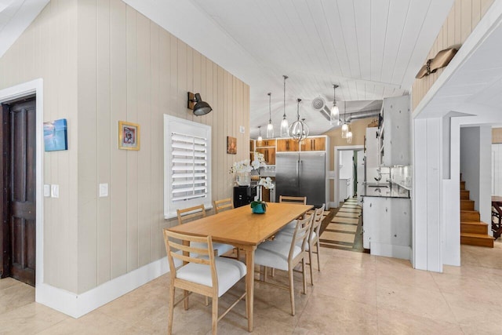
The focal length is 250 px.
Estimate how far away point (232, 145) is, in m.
4.266
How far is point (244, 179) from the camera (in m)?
4.375
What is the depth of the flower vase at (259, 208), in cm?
291.6
